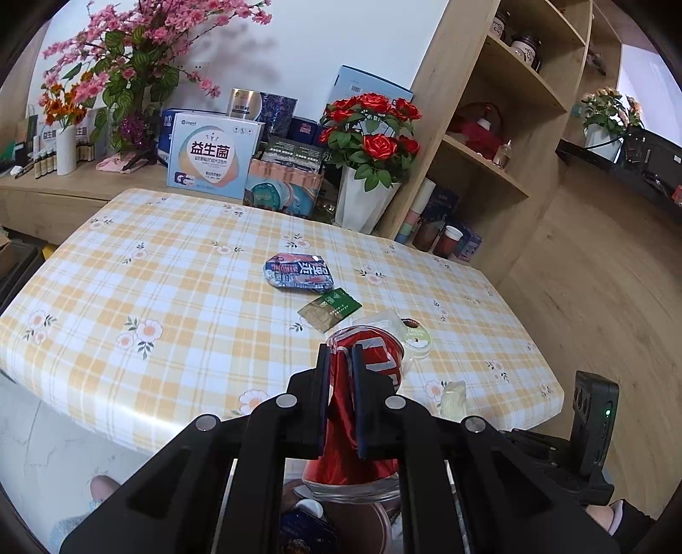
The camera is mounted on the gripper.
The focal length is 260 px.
<question>Tell me how far it is between the spot at pixel (x=500, y=89) and the table at (x=127, y=264). Use centimeters.</question>
<answer>129.9 centimeters</answer>
<question>Tell me how far it is between the spot at pixel (x=534, y=213) and the spot at pixel (x=273, y=489). Use centimeters.</question>
<answer>102.8 centimeters</answer>
<question>Tell me how far it is between the spot at pixel (x=481, y=280) and the spot at pixel (x=511, y=307). Use centimeters.</question>
<answer>19.5 centimeters</answer>
<question>Tell me how far it is between the spot at pixel (x=194, y=280) and the spot at pixel (x=444, y=253). Use centimeters.</question>
<answer>77.6 centimeters</answer>
<question>What's the front-to-back distance from the table at (x=127, y=264) to the spot at pixel (x=481, y=280), relative to the camera? Use centimeters.</question>
<answer>46.8 centimeters</answer>
<question>how much behind the spot at pixel (x=273, y=489) is the spot at pixel (x=500, y=89)
Use centimeters.</question>
<answer>64.1 centimeters</answer>
<question>Depth reading at the spot at pixel (x=194, y=280)? Use centimeters.</question>
<answer>37.4 centimeters</answer>
